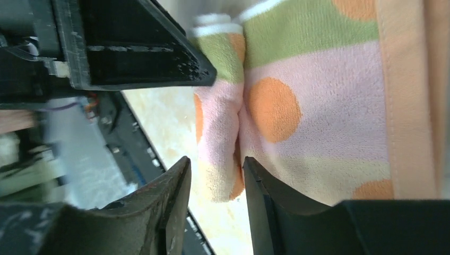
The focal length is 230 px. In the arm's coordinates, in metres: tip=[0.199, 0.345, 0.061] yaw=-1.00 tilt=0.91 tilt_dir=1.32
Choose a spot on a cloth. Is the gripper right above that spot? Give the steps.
Cloth: at (291, 111)
Going straight down, the gripper lands at: (247, 148)
Error right in the picture: about 0.033 m
Error up in the picture: about 0.032 m
Picture right, in the arm's axes = (cos(yaw), sin(yaw)) = (cos(-1.00), sin(-1.00)) = (0.540, -0.841)
Picture up, in the arm's axes = (-sin(yaw), cos(yaw)) = (0.841, 0.540)
Move = error right * picture right + error up * picture up = 0.033 * (0.540, -0.841) + 0.032 * (0.841, 0.540) = (0.045, -0.010) m
New position = tip + move = (0.199, 0.345) + (0.045, -0.010) = (0.244, 0.335) m
Length of the move = sqrt(0.045^2 + (-0.010)^2) = 0.046 m
Lined up (within 0.02 m)? 0.046 >= 0.02, so no
